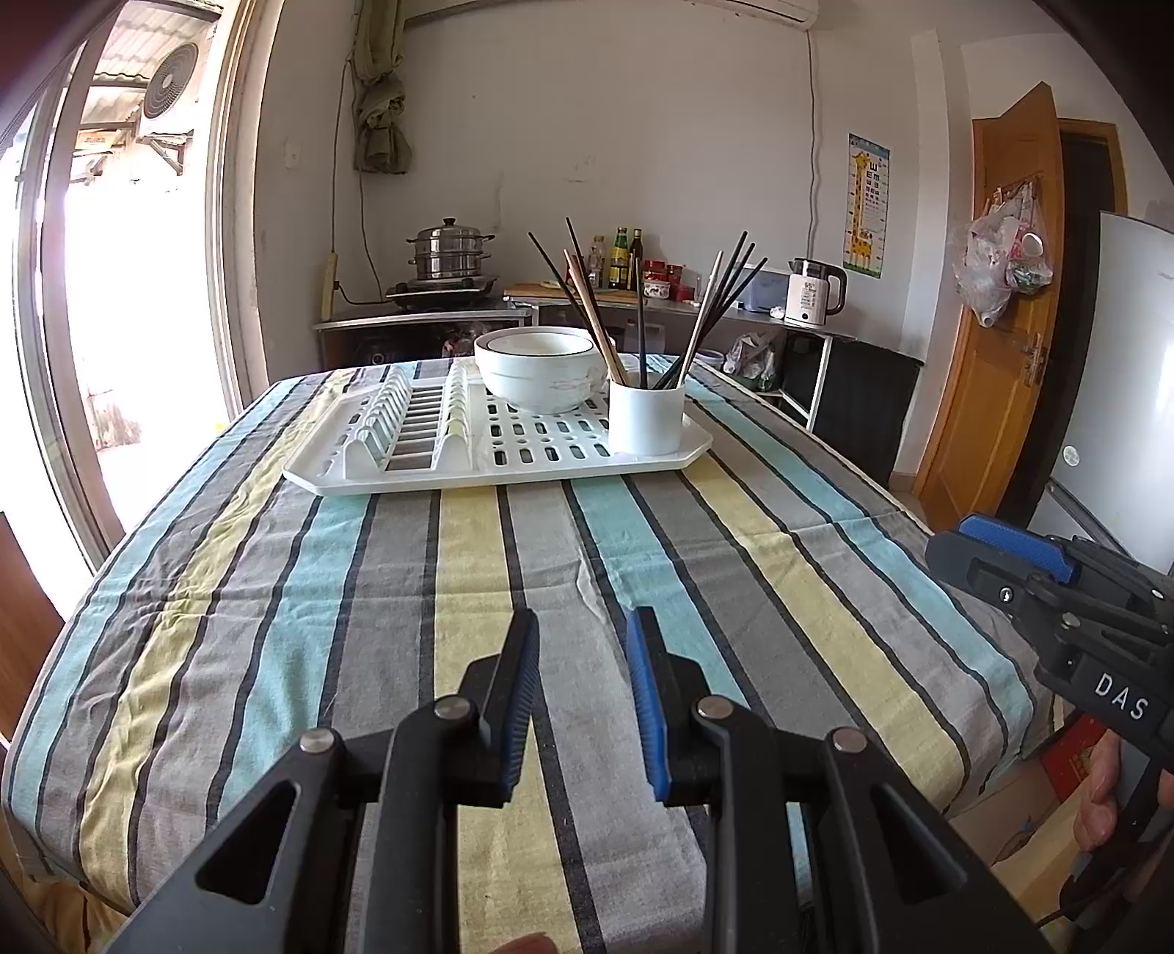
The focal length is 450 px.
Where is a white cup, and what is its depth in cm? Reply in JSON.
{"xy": [646, 425], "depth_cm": 38.1}
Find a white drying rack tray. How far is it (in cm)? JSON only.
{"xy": [393, 435], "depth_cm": 41.5}
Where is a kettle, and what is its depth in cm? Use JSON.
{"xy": [808, 286], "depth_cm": 122.9}
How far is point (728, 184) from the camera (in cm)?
141.0
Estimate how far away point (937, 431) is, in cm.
166.9
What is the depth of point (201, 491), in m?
0.330
